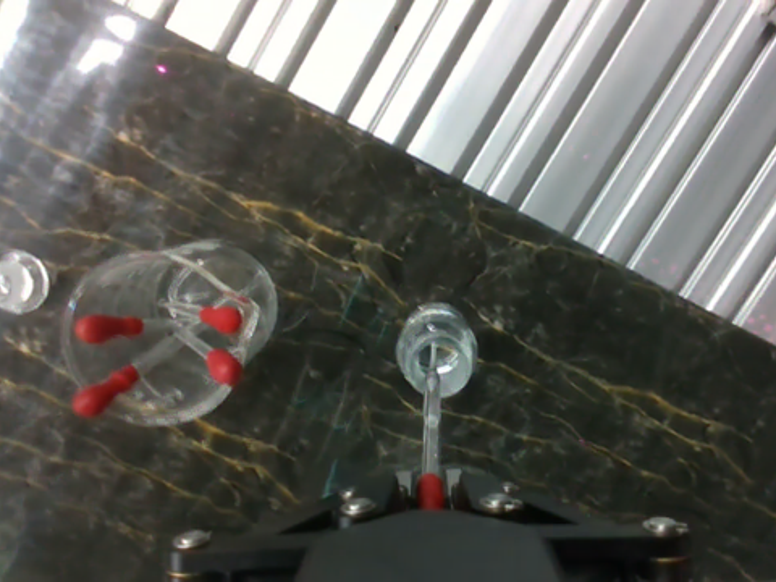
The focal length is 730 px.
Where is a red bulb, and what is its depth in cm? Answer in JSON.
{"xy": [222, 317], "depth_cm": 45.1}
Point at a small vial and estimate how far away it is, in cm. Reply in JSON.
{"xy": [10, 283], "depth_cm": 46.7}
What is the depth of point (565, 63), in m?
0.462
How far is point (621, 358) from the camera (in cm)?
47.7
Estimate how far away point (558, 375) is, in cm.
47.8
